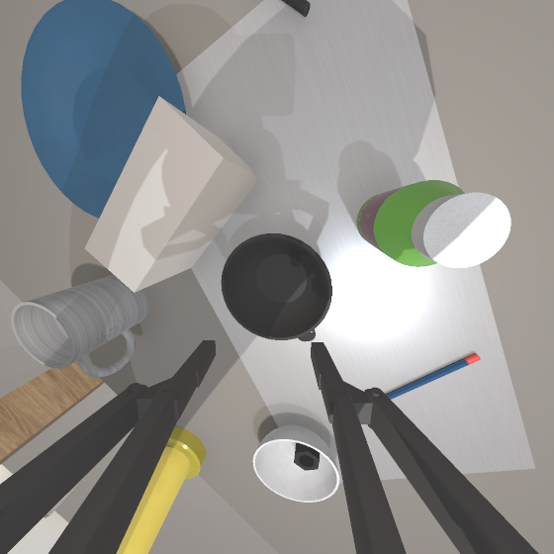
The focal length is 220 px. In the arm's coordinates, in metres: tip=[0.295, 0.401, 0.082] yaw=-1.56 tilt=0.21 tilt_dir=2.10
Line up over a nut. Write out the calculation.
Nut: pixel (306, 460)
Spot straight below the gripper: (287, 291)
Error right in the picture ≈ 0.033 m
Error up in the picture ≈ -0.237 m
Picture right, in the arm's axes = (cos(yaw), sin(yaw)) = (cos(-1.56), sin(-1.56)) = (0.011, -1.000)
Picture up, in the arm's axes = (-sin(yaw), cos(yaw)) = (1.000, 0.011)
Move = error right * picture right + error up * picture up = 0.033 * (0.011, -1.000) + (-0.237) * (1.000, 0.011) = (-0.237, -0.036) m
Target = tip + move = (0.295, 0.401) + (-0.237, -0.036) = (0.058, 0.365) m
Length of the move = sqrt((-0.237)^2 + (-0.036)^2) = 0.240 m
Lined up before the move (within 0.02 m)? 0.240 >= 0.02, so no
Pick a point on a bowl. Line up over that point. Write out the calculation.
Bowl: pixel (276, 286)
Spot straight below the gripper: (287, 291)
Error right in the picture ≈ -0.013 m
Error up in the picture ≈ 0.005 m
Picture right, in the arm's axes = (cos(yaw), sin(yaw)) = (cos(-1.56), sin(-1.56)) = (0.011, -1.000)
Picture up, in the arm's axes = (-sin(yaw), cos(yaw)) = (1.000, 0.011)
Move = error right * picture right + error up * picture up = -0.013 * (0.011, -1.000) + 0.005 * (1.000, 0.011) = (0.005, 0.013) m
Target = tip + move = (0.295, 0.401) + (0.005, 0.013) = (0.300, 0.414) m
Length of the move = sqrt(0.005^2 + 0.013^2) = 0.014 m
Lined up before the move (within 0.02 m)? 0.014 < 0.02, so yes
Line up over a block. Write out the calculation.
Block: pixel (168, 200)
Spot straight below the gripper: (287, 291)
Error right in the picture ≈ -0.074 m
Error up in the picture ≈ 0.092 m
Picture right, in the arm's axes = (cos(yaw), sin(yaw)) = (cos(-1.56), sin(-1.56)) = (0.011, -1.000)
Picture up, in the arm's axes = (-sin(yaw), cos(yaw)) = (1.000, 0.011)
Move = error right * picture right + error up * picture up = -0.074 * (0.011, -1.000) + 0.092 * (1.000, 0.011) = (0.091, 0.075) m
Target = tip + move = (0.295, 0.401) + (0.091, 0.075) = (0.386, 0.476) m
Length of the move = sqrt(0.091^2 + 0.075^2) = 0.118 m
Lined up before the move (within 0.02 m)? 0.118 >= 0.02, so no
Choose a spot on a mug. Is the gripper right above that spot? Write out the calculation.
Mug: pixel (82, 322)
Spot straight below the gripper: (287, 291)
Error right in the picture ≈ -0.191 m
Error up in the picture ≈ -0.021 m
Picture right, in the arm's axes = (cos(yaw), sin(yaw)) = (cos(-1.56), sin(-1.56)) = (0.011, -1.000)
Picture up, in the arm's axes = (-sin(yaw), cos(yaw)) = (1.000, 0.011)
Move = error right * picture right + error up * picture up = -0.191 * (0.011, -1.000) + (-0.021) * (1.000, 0.011) = (-0.023, 0.191) m
Target = tip + move = (0.295, 0.401) + (-0.023, 0.191) = (0.272, 0.592) m
Length of the move = sqrt((-0.023)^2 + 0.191^2) = 0.192 m
Lined up (within 0.02 m)? 0.192 >= 0.02, so no
